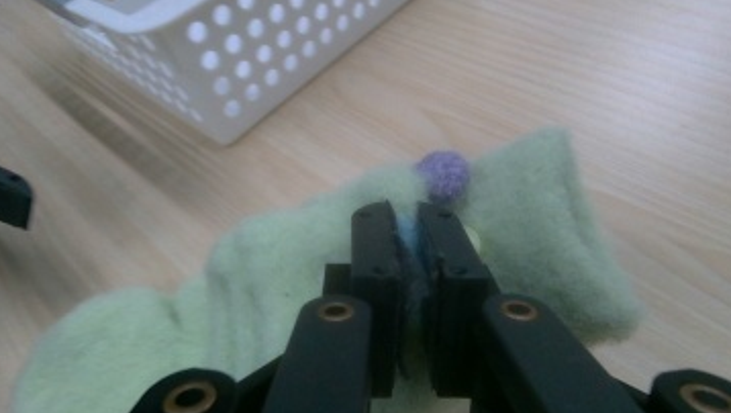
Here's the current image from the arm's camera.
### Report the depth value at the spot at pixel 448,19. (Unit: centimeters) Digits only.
30.4

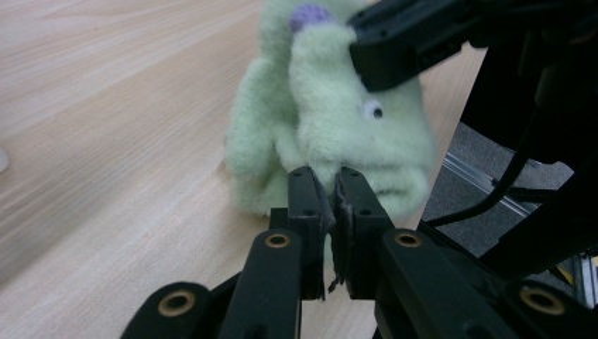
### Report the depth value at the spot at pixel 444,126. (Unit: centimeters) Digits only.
24.5

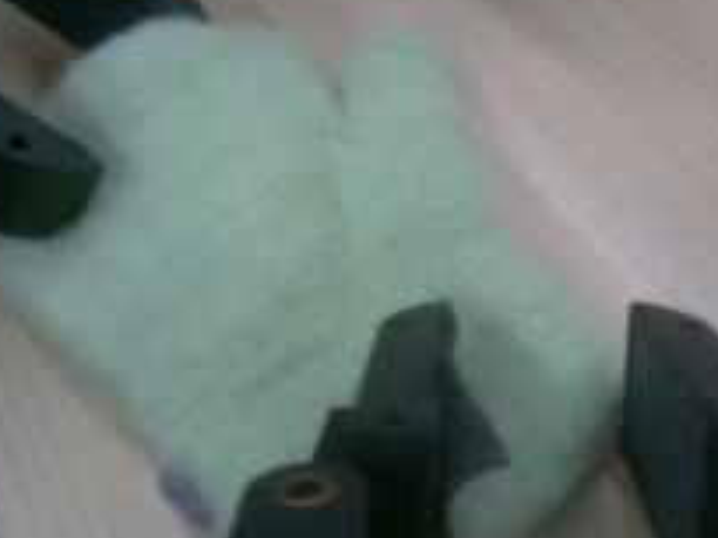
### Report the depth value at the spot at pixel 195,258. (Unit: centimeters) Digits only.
10.4

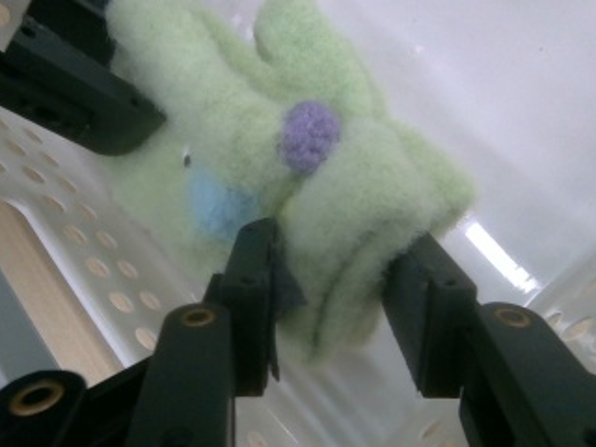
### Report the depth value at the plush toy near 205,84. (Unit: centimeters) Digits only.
8.9

